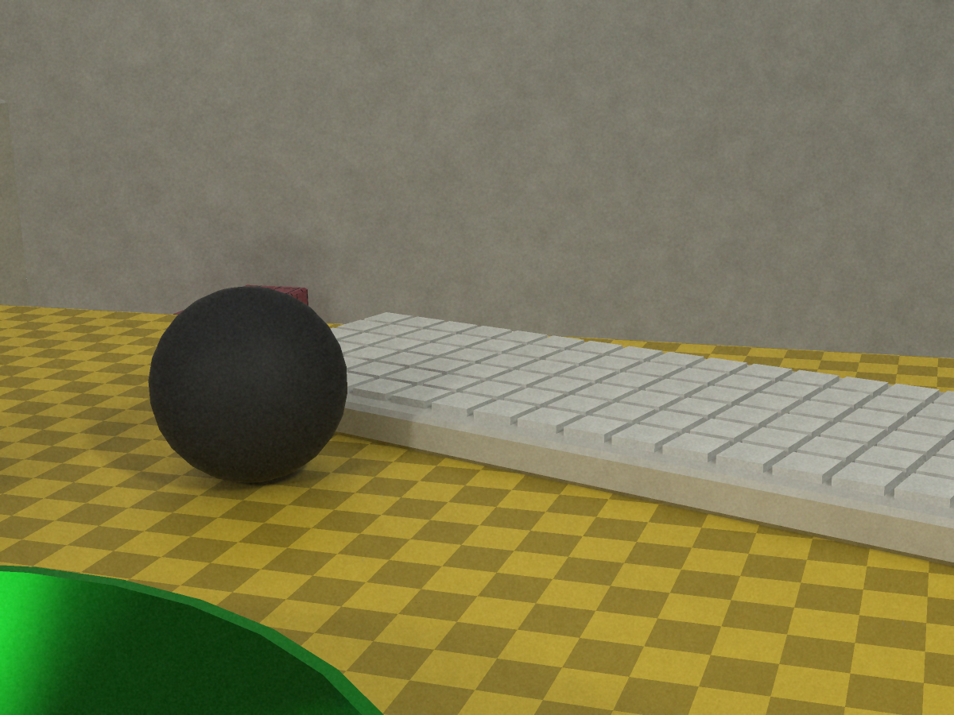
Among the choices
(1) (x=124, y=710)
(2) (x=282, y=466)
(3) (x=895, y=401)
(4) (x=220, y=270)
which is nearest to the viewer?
(1) (x=124, y=710)

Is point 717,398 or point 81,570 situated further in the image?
point 717,398

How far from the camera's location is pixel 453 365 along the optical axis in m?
0.54

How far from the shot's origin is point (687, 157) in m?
2.53

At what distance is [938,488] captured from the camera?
1.268ft

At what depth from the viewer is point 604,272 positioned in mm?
2581

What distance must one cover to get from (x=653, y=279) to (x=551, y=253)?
20.6cm

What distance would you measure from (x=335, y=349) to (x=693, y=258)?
219.3 centimetres

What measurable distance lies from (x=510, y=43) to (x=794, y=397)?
6.800 ft

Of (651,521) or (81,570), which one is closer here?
(81,570)

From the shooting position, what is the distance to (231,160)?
8.211 ft

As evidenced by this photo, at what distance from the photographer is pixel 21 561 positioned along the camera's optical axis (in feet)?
1.29

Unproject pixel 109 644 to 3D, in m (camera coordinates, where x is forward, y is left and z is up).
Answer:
(0.261, 0.072, -0.056)

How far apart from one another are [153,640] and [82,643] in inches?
0.69

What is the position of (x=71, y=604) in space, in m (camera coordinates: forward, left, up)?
(0.266, 0.081, -0.050)

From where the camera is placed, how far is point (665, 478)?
16.63 inches

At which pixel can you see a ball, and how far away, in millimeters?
[248,384], 421 millimeters

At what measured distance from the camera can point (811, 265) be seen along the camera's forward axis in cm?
259.1
